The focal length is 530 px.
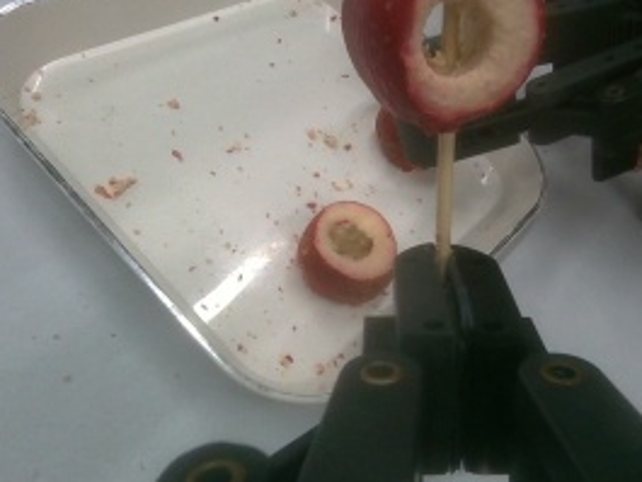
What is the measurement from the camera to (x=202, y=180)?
6.84 inches

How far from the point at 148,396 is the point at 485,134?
128 mm

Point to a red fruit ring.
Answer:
(446, 42)

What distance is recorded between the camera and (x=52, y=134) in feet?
0.551

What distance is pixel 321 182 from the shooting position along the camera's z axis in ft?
0.610

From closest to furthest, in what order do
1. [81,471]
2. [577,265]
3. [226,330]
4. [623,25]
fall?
1. [81,471]
2. [226,330]
3. [623,25]
4. [577,265]

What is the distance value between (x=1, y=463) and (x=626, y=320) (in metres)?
0.210

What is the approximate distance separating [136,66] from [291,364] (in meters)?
0.114

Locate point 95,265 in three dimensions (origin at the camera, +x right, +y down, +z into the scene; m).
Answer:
(-0.061, 0.007, 0.155)

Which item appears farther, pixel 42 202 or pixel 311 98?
pixel 311 98

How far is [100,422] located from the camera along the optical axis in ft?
0.445

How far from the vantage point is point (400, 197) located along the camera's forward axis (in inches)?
7.60

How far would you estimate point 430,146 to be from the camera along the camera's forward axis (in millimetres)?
176

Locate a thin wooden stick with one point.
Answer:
(442, 194)

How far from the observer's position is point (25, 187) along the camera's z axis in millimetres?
160

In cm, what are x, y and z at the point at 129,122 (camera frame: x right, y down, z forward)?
(-6.0, -3.7, 17.7)

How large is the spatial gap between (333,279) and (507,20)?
0.096 m

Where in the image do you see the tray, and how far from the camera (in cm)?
(95, 39), 18.6 cm

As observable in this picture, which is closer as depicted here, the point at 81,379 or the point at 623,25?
the point at 81,379

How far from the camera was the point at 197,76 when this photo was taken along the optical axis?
194 mm
